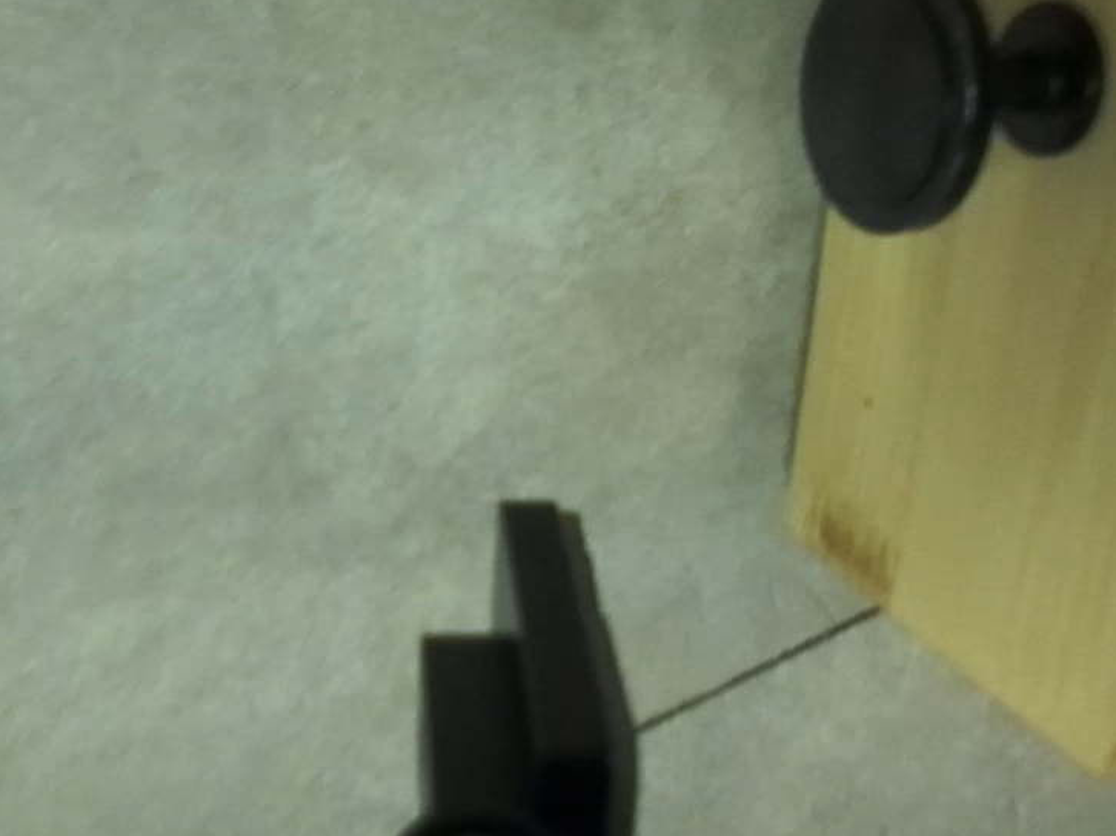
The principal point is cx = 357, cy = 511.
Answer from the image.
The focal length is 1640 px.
Hey, could you tell me where the black knob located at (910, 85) sits relative to the gripper camera? Give me x, y, z in mm, with the axes defined as x right, y up, z backward. (58, 46, -176)
